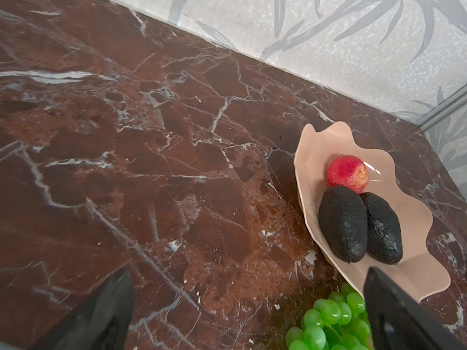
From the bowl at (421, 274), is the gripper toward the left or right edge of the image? left
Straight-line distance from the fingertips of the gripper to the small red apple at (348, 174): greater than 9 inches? yes
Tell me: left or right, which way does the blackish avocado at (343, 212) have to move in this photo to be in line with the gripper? left
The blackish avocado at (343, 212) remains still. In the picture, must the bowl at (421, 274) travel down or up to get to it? up
